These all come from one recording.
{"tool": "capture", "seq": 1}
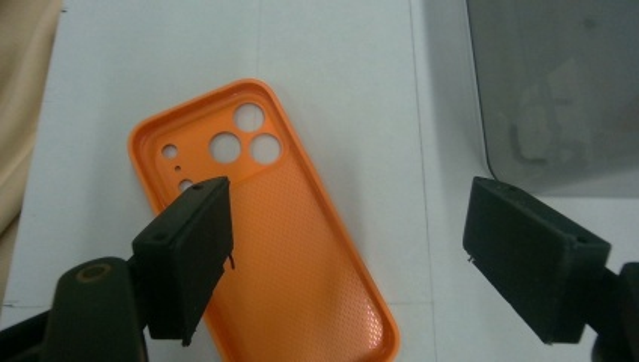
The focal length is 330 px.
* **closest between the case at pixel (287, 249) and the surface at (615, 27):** The surface at (615, 27).
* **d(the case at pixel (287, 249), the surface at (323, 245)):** 0.018 metres.
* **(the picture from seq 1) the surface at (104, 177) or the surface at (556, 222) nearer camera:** The surface at (556, 222).
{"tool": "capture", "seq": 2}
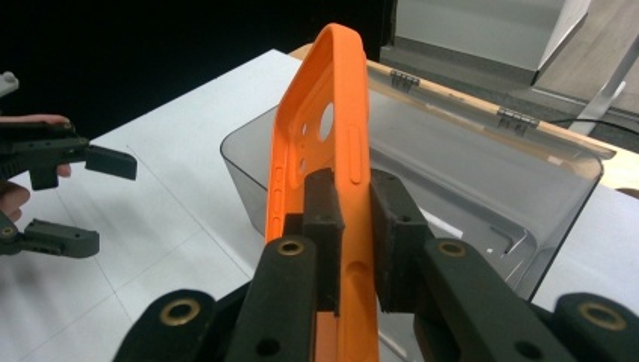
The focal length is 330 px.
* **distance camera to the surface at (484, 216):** 0.307 metres.
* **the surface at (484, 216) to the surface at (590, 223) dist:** 0.089 metres.
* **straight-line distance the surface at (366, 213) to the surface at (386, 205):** 0.012 metres.
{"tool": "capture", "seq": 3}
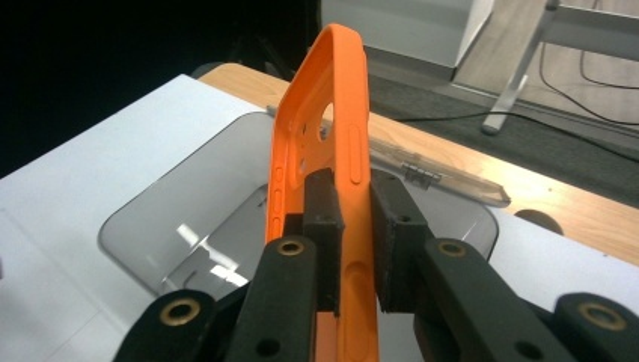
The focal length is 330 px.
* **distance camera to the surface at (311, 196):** 0.088 metres.
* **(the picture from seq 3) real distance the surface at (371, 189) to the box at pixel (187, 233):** 0.252 metres.
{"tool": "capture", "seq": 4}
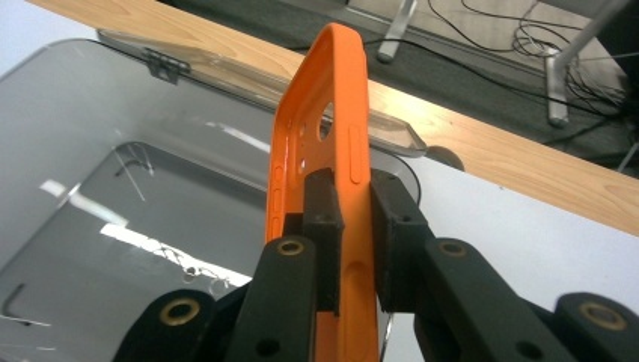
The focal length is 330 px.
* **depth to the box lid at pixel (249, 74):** 0.341 metres.
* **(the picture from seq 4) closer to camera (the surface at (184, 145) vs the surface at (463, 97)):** The surface at (184, 145).
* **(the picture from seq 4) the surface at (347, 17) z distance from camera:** 1.588 metres.
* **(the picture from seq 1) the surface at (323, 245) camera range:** 0.166 metres.
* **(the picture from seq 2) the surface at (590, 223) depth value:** 0.292 metres.
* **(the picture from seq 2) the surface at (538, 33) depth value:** 1.478 metres.
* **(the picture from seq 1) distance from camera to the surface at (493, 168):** 0.180 metres.
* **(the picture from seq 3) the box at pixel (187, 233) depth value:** 0.302 metres.
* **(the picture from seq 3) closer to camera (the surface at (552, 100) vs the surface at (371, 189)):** The surface at (371, 189).
